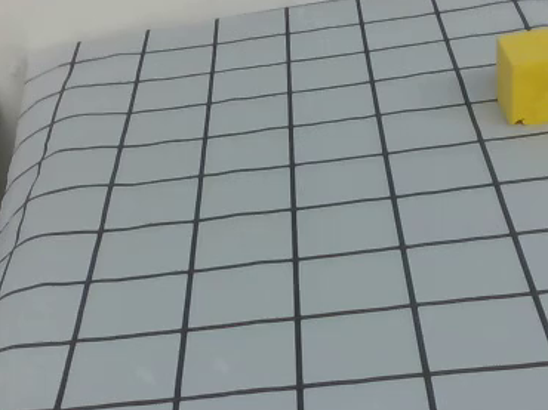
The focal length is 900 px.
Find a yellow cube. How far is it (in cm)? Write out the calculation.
Pixel: (541, 61)
Endpoints: (540, 28), (540, 123)
Size in the image = 123 - 28 = 95 px
True size ≈ 4.9 cm
Distance from the camera = focal length * true size / size in the image = 900 * 4.9 / 95 = 46.4 cm
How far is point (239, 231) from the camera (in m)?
0.429
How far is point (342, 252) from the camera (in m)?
0.405
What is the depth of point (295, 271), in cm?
39.9
